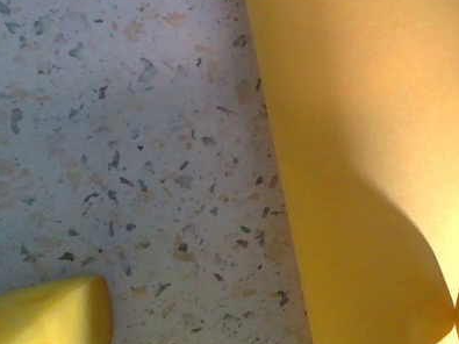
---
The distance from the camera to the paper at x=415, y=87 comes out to 10 centimetres.
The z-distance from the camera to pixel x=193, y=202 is 10 centimetres.
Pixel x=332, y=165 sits 9 centimetres from the camera.
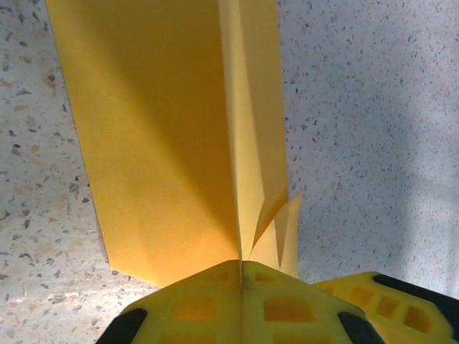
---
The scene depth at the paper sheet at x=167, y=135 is 12 centimetres.
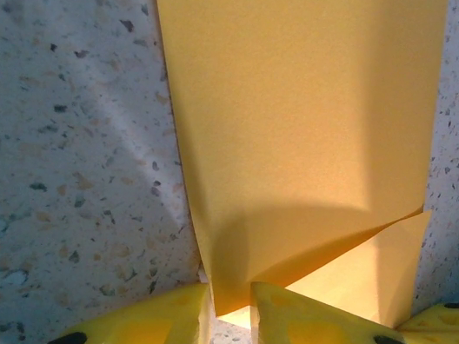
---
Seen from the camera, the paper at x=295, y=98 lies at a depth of 9 centimetres.
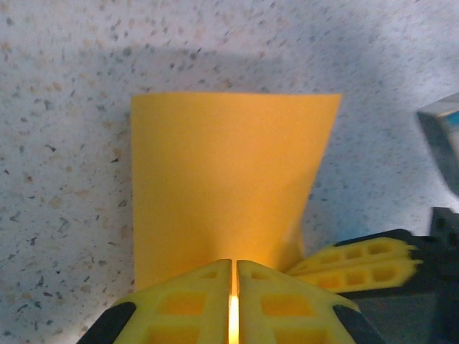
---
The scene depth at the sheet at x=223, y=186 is 13 centimetres.
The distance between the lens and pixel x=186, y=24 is 13 centimetres.
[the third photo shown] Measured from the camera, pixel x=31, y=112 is 6 centimetres away.
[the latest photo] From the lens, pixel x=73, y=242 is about 10 centimetres away.
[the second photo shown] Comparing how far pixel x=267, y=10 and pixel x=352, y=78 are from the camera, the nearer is pixel x=267, y=10.
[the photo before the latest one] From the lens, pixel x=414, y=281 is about 16 centimetres away.
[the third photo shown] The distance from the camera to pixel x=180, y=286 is 8 centimetres.
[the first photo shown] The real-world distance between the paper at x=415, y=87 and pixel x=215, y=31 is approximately 5 centimetres.
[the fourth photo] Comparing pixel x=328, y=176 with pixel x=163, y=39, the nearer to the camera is pixel x=163, y=39.
